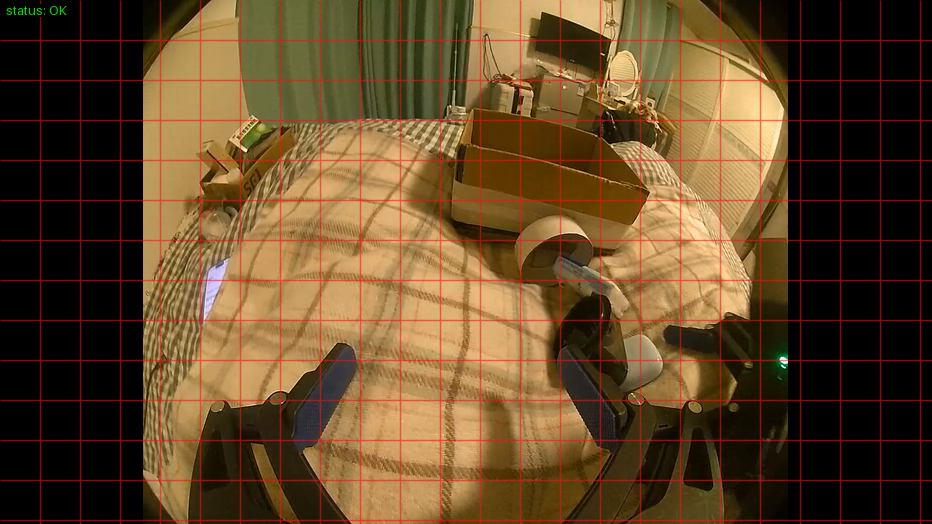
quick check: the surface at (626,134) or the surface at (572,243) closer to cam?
surface at (572,243)
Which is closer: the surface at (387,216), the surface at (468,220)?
surface at (387,216)
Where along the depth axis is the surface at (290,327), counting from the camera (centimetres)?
12.4
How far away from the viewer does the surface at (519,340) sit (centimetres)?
16.5
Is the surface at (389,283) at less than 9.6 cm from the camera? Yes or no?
No
